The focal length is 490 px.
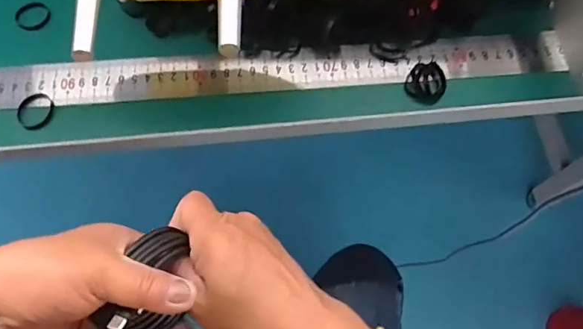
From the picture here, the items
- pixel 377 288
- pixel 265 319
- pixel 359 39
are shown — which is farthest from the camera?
pixel 377 288

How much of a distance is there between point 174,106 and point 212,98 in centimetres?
3.0

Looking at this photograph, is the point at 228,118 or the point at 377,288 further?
the point at 377,288

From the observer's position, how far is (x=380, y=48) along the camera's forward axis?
0.393 metres

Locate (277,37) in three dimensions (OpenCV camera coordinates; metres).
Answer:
(-0.011, -0.100, 0.387)

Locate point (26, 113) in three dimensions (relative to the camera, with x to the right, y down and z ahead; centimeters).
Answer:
(-19.4, -3.7, 34.3)

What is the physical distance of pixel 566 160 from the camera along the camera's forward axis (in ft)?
3.385

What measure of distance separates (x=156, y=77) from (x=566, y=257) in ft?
3.553

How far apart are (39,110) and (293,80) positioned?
18.8 cm

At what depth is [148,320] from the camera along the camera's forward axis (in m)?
0.270

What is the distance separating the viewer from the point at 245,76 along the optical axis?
14.62 inches

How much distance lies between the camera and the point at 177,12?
37.7cm

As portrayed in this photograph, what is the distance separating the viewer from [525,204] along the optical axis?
4.076 ft

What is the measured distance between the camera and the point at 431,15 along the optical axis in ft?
1.320

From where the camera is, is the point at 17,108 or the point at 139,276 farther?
the point at 17,108

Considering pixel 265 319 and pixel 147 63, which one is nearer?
pixel 265 319

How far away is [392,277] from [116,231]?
0.426 meters

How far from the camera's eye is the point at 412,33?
1.311ft

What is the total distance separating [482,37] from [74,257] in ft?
1.123

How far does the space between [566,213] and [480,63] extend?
3.055 feet

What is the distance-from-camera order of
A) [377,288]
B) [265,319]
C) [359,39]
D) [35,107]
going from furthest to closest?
[377,288] > [359,39] > [35,107] > [265,319]

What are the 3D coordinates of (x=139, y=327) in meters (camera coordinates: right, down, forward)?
(-0.083, 0.089, 0.264)

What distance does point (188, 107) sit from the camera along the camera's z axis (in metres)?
0.374
